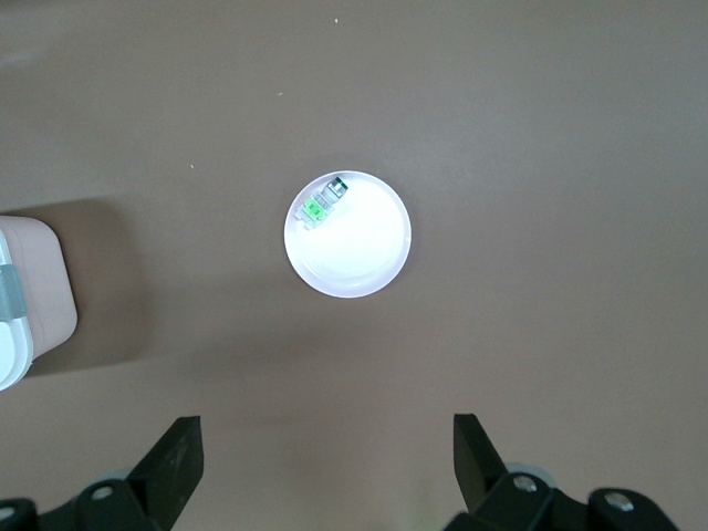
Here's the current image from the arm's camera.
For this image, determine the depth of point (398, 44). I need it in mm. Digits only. 605
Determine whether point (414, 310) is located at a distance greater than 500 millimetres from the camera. yes
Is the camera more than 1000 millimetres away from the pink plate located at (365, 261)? no
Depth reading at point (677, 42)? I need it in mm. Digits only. 599
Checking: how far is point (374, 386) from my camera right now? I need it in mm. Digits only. 671
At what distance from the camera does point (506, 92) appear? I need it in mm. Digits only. 611
